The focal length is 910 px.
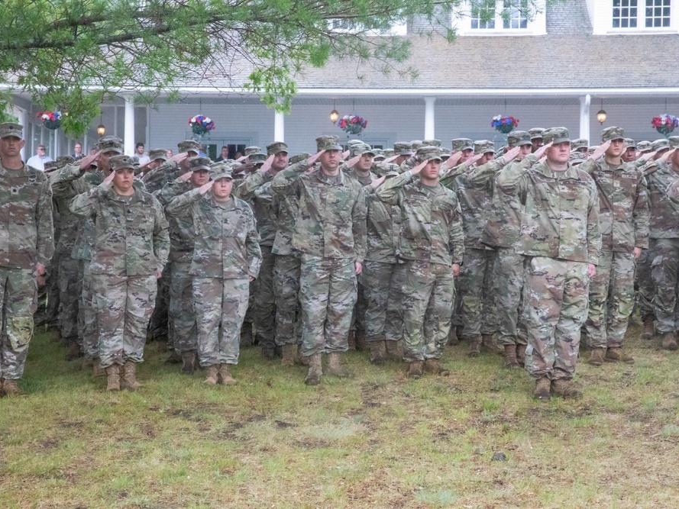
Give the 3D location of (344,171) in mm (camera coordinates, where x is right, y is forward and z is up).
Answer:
(61, 10375, 946)

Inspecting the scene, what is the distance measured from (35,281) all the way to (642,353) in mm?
6529

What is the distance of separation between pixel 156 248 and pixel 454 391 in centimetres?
316

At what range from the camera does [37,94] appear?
771 centimetres

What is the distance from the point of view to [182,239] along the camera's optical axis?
9.59 metres

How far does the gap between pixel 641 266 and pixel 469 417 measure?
184 inches

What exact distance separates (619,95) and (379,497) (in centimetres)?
1843

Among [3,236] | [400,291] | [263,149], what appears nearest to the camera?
[3,236]

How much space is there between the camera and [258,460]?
21.5 feet

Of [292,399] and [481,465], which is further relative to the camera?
[292,399]

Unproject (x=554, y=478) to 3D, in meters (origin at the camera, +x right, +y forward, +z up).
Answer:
(1.45, 6.15, -1.51)

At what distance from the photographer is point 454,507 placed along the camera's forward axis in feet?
18.4

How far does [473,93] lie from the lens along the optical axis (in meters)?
22.3

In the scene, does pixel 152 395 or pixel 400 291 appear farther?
pixel 400 291

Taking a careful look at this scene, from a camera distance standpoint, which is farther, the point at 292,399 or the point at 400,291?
the point at 400,291

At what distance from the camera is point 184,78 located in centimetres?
775

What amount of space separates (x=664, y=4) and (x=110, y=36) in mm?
20859

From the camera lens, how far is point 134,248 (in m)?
8.58

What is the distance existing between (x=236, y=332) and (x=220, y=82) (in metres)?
14.5

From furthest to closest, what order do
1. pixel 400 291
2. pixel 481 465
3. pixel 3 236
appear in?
pixel 400 291 > pixel 3 236 > pixel 481 465

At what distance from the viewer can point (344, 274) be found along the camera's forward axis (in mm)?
9164

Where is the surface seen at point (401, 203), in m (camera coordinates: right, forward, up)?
(0.63, 9.26, 0.52)

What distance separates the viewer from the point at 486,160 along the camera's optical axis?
1093cm
